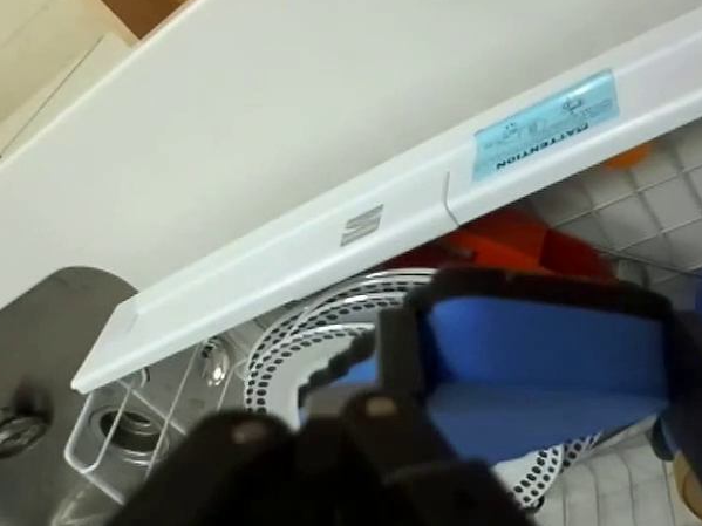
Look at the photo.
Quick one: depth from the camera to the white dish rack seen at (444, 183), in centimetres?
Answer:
Depth: 54.0 centimetres.
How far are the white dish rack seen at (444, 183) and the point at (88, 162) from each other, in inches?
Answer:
Best guess: 12.6 inches.
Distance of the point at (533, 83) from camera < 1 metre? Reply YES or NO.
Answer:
YES
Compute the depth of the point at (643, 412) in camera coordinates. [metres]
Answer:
Estimated at 0.166 metres.
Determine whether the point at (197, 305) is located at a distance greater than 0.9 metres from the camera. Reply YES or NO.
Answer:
NO
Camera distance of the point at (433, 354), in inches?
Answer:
Looks like 6.1 inches.
